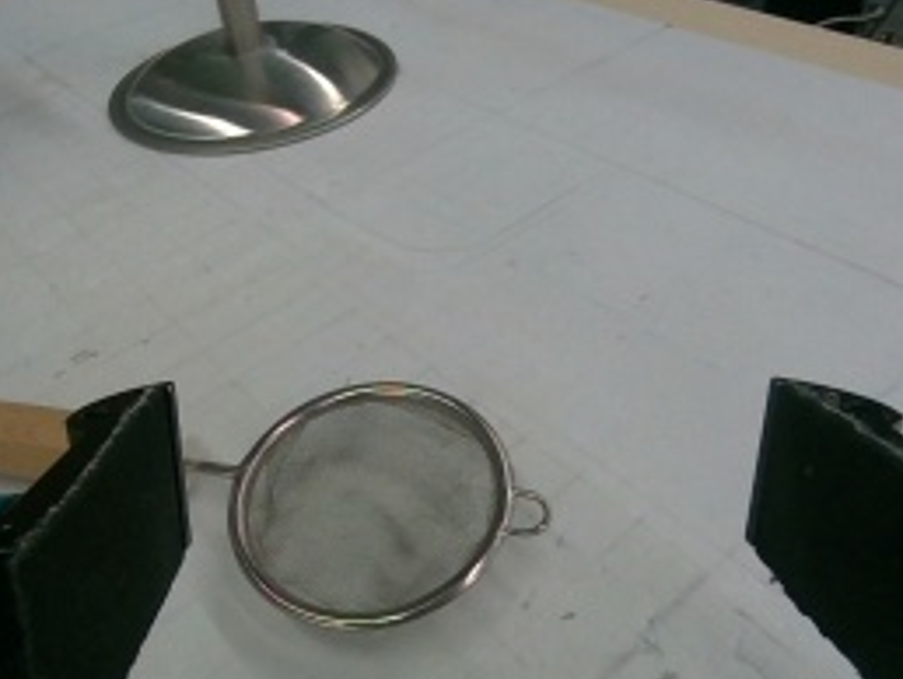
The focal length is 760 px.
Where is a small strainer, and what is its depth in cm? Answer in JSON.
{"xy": [369, 509], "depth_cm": 19.5}
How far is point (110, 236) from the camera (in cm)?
30.3
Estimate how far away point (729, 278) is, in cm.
25.1
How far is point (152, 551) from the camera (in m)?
0.088
